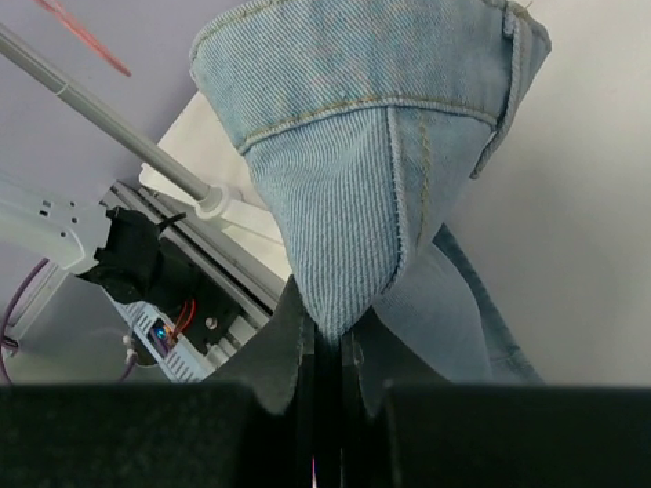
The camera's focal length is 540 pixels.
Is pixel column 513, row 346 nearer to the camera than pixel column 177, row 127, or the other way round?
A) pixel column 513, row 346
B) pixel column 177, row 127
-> A
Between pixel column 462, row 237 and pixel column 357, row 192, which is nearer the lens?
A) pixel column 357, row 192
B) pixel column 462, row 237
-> A
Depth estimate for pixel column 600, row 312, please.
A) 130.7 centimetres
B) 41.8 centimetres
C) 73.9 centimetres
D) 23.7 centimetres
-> B
